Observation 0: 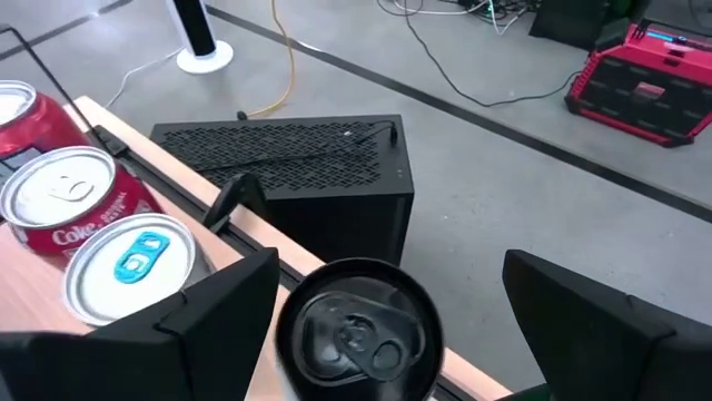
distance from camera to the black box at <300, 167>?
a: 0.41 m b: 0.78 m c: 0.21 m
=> b
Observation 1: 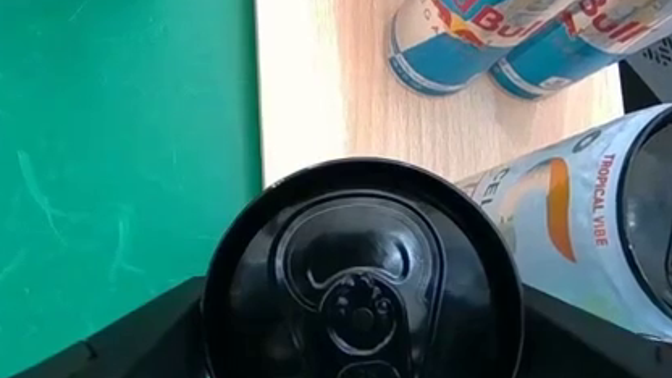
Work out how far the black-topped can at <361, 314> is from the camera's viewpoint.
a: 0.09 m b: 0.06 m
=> a
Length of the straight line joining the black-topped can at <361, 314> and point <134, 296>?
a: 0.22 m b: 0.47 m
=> a
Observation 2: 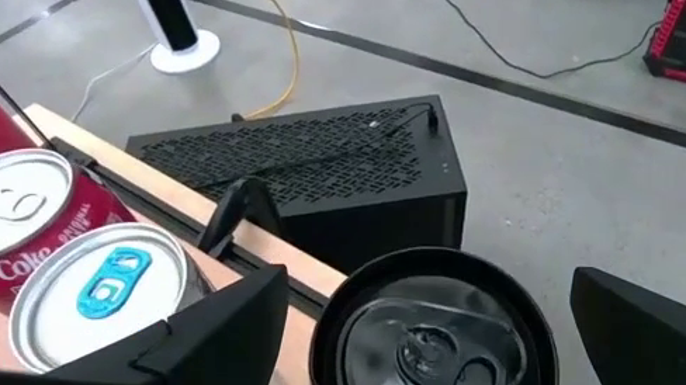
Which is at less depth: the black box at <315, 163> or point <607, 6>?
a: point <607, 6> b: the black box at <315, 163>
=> b
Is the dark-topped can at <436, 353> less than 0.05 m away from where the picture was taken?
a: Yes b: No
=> b
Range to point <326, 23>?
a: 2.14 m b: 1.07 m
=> a
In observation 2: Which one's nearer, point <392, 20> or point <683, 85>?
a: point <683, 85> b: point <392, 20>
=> a
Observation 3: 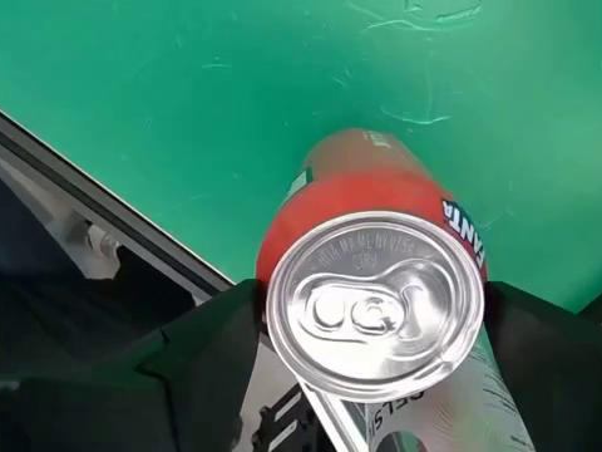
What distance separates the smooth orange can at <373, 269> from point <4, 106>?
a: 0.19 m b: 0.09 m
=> a
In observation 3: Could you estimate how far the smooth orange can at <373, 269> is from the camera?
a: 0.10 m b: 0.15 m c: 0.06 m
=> a
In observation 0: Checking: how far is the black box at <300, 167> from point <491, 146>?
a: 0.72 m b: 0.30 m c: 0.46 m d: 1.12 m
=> d
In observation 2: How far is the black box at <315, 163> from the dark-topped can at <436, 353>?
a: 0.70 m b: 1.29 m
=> a
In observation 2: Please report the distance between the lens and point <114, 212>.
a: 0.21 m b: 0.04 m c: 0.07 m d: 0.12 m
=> a
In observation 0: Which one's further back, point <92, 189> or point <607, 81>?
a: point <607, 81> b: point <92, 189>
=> a
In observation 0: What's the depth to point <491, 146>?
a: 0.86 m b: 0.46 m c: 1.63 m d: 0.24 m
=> c
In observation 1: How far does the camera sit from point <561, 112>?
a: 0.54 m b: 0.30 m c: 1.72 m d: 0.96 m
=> b
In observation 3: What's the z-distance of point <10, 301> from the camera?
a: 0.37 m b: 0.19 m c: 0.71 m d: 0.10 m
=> a
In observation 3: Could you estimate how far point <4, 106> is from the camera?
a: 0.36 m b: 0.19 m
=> b
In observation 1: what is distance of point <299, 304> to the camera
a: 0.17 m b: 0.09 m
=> b
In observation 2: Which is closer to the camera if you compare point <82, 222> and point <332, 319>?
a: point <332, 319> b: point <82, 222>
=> a
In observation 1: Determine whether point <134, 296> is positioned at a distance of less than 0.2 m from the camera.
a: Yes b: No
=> b
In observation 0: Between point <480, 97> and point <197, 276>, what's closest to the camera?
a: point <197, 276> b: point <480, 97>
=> a
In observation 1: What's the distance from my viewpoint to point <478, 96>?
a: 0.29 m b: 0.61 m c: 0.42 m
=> a
